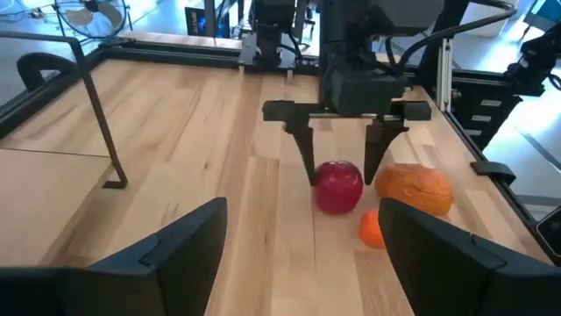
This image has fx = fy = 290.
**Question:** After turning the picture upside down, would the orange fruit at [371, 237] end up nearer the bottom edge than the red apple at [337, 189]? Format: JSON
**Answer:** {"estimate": "no"}

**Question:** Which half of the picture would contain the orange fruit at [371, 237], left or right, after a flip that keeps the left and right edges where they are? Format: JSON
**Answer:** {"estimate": "right"}

